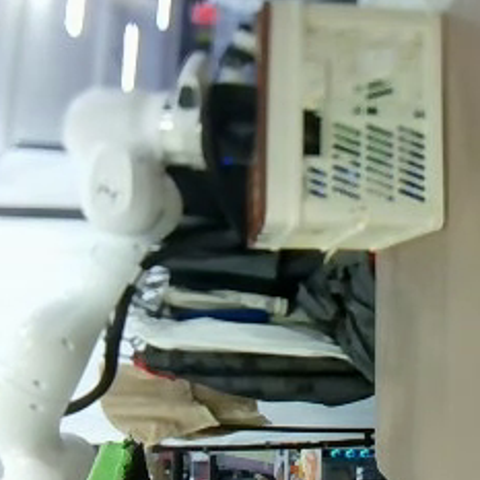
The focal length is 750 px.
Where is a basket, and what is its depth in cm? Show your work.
Position in the image: (349, 161)
Opposite edges: (258, 124), (442, 130)
Apparent size = sqrt((442 - 258)^2 + (130 - 124)^2) = 184 px
Physical size ≈ 20.4 cm
Distance = focal length * physical size / apparent size = 750 * 20.4 / 184 = 83.2 cm
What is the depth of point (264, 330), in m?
2.070
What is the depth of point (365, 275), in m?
1.903
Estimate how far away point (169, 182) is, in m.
0.911
